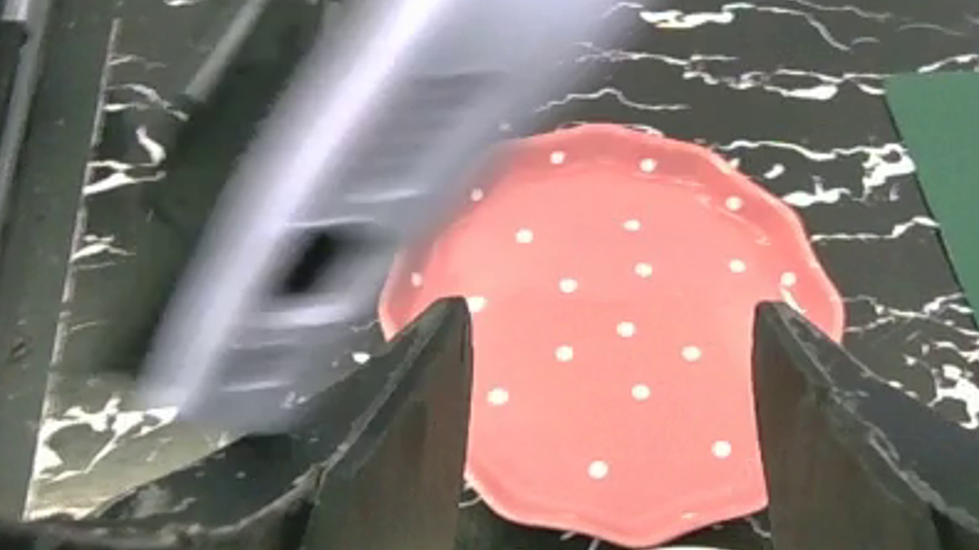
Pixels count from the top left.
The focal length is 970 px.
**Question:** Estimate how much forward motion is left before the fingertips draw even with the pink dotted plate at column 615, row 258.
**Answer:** ~18.0 cm

